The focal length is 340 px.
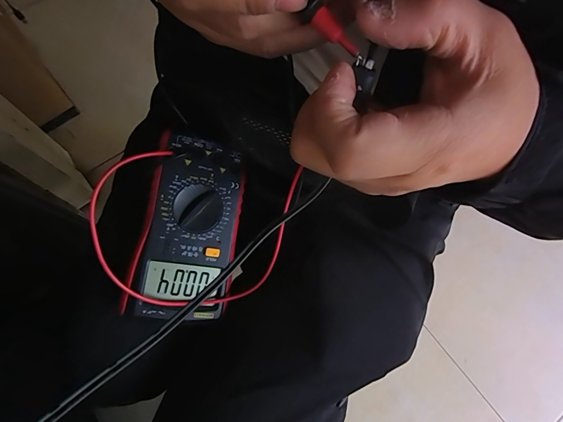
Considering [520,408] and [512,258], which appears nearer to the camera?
[520,408]

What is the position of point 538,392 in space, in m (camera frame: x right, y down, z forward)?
(0.598, 0.422, 0.800)

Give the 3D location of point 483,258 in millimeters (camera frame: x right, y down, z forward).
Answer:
(514, 121, 878)

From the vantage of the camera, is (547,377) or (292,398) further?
(547,377)

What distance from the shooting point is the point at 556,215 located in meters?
0.182

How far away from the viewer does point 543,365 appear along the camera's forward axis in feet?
2.696

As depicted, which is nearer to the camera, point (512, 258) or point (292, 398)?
point (292, 398)

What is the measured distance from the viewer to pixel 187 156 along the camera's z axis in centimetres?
29.9

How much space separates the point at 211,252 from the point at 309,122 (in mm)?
193

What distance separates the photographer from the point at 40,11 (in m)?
0.976

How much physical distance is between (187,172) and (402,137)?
8.42 inches

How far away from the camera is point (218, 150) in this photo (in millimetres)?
311

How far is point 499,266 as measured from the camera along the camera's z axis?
868 millimetres

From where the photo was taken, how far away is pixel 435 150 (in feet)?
0.419

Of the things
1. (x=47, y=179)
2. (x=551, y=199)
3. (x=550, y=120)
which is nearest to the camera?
(x=550, y=120)

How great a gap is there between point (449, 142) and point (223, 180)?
21.7 cm

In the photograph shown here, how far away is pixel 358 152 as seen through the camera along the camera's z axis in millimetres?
123

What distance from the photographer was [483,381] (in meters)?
0.797

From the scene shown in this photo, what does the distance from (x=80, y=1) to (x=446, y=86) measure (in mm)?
1314

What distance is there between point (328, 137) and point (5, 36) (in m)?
0.852

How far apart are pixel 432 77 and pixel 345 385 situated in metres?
0.244

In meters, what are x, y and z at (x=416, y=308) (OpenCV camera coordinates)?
(0.117, 0.085, 0.299)

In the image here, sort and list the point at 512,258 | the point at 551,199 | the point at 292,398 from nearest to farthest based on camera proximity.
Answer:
the point at 551,199, the point at 292,398, the point at 512,258
